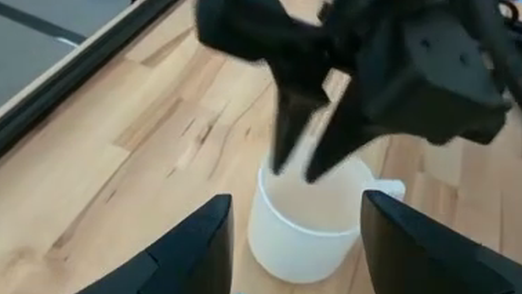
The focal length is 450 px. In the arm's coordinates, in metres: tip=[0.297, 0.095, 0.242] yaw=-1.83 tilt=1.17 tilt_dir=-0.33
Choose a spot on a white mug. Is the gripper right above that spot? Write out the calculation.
White mug: pixel (303, 233)
Where the gripper would land: below the picture
Offset right in the picture ≈ 0.048 m
Offset up in the picture ≈ 0.108 m
Picture right, in the arm's axes = (cos(yaw), sin(yaw)) = (cos(-1.83), sin(-1.83)) = (-0.256, -0.967)
Picture up, in the arm's axes = (-sin(yaw), cos(yaw)) = (0.967, -0.256)
Move = offset right * picture right + offset up * picture up = 0.048 * (-0.256, -0.967) + 0.108 * (0.967, -0.256) = (0.092, -0.074) m
New position = tip + move = (0.297, 0.095) + (0.092, -0.074) = (0.389, 0.021) m
Distance to move = sqrt(0.092^2 + (-0.074)^2) = 0.118 m
Lined up (within 0.02 m)? 0.118 >= 0.02, so no
